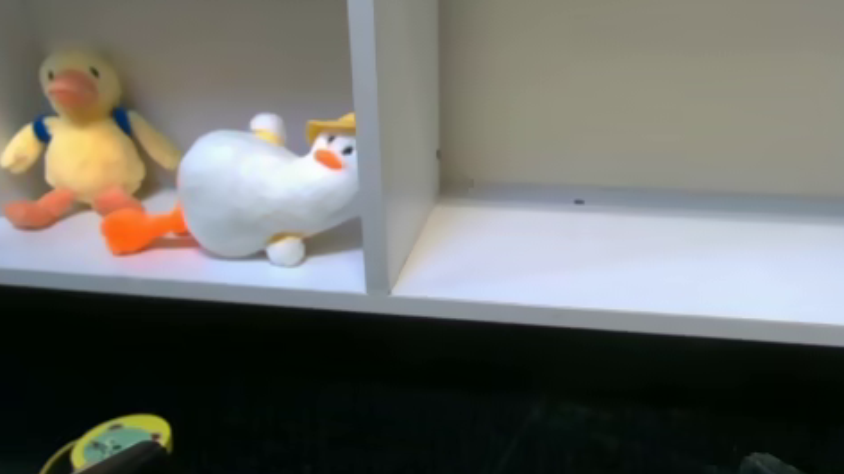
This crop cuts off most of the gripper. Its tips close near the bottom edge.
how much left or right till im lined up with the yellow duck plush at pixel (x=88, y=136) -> Should be 26.8 centimeters to the left.
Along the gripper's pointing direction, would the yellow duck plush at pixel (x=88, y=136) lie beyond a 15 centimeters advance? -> yep
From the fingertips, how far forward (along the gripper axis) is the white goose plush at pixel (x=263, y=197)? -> Roughly 24.2 centimeters ahead of the tips.
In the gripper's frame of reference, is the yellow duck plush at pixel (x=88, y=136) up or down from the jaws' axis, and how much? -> Go 3.5 centimeters down.
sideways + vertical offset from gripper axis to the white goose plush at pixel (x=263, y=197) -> It's 11.3 centimeters to the left and 4.5 centimeters down.
